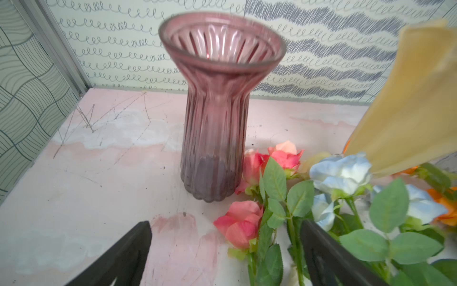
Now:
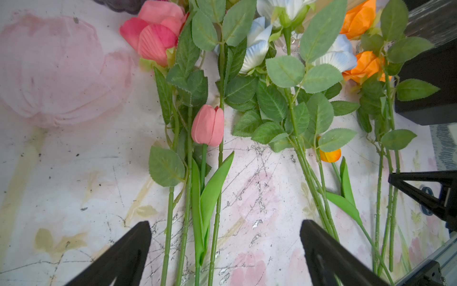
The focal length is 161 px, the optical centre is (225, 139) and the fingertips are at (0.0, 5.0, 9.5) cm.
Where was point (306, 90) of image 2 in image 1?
[399, 261]
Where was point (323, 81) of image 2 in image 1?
[417, 250]
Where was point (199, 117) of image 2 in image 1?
out of view
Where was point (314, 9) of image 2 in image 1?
[370, 188]
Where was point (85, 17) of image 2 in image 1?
[189, 210]
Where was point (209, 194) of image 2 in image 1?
out of view
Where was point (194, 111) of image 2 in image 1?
out of view
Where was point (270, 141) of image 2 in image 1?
out of view
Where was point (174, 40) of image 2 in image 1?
[254, 230]
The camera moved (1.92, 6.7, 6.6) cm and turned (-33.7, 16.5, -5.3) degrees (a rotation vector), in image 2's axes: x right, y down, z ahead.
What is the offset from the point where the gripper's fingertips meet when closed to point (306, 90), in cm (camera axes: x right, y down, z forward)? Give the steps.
Same point in image 1: (399, 261)
Lens distortion: small, but non-square pixels can throw off triangulation
Depth by eye ≈ 21.3 cm
Right of the camera ≈ 10.8 cm
Down from the camera ≈ -6.1 cm
From the fingertips = (right, down, depth) - fingertips = (10.8, -6.1, 21.3) - (0.0, 5.0, 9.5) = (10.8, -11.1, 11.8) cm
Between the fingers? no
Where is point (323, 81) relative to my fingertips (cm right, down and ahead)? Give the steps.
Same point in image 1: (417, 250)
Lens distortion: small, but non-square pixels can throw off triangulation
Depth by eye ≈ 20.7 cm
Right of the camera ≈ 12.7 cm
Down from the camera ≈ -7.0 cm
From the fingertips = (right, down, depth) - fingertips = (12.7, -7.0, 20.7) - (0.0, 5.0, 9.5) = (12.7, -12.0, 11.2) cm
Between the fingers? no
